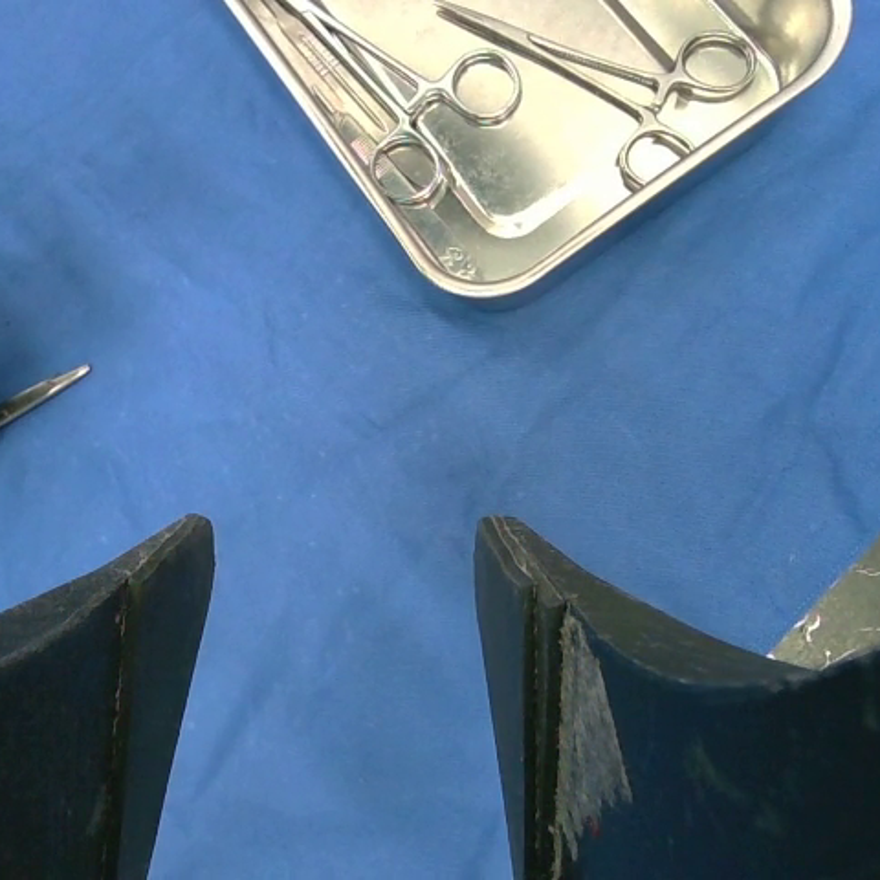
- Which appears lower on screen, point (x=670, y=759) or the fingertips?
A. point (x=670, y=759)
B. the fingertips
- A
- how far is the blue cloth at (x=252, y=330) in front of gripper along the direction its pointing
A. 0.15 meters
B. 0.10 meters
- A
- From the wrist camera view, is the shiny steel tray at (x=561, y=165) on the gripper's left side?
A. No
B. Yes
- A
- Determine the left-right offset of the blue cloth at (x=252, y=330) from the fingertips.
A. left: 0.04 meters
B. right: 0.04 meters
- A
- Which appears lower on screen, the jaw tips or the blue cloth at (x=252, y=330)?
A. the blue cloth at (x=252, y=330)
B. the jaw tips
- B
